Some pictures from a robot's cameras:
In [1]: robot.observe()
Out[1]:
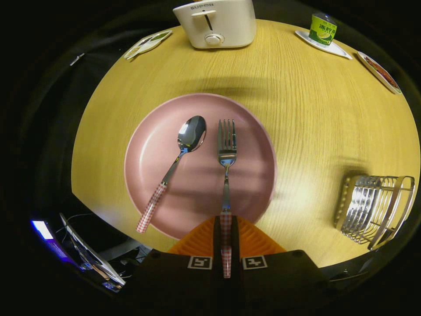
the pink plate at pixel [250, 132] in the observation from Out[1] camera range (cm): 16.2
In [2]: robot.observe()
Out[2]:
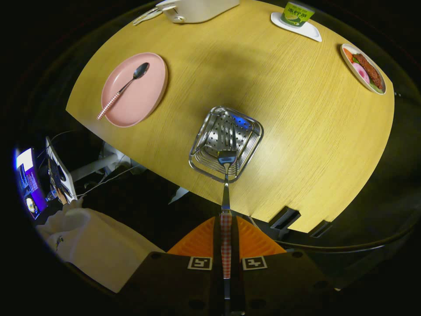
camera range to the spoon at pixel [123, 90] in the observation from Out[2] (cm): 26.4
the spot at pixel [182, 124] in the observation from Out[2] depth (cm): 26.7
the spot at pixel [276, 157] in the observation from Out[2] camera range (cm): 25.1
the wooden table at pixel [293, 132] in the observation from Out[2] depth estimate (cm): 23.2
